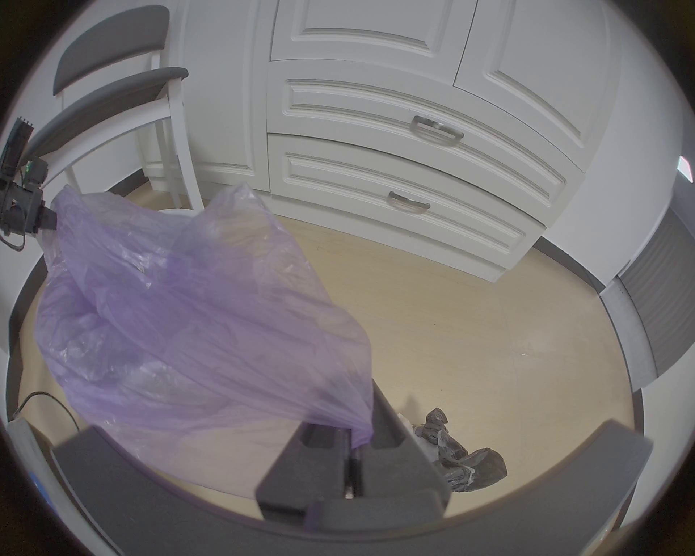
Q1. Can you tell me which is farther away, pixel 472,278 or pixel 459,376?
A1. Pixel 472,278 lies farther out.

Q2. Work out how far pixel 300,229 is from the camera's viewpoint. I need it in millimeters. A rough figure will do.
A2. 564 millimeters from the camera.

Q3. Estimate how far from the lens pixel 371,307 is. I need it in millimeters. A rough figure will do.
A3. It's roughly 420 millimeters from the lens.

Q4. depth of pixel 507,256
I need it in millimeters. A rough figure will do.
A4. It's roughly 454 millimeters from the lens.

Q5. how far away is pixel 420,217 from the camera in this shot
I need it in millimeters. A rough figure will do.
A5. 467 millimeters, roughly.

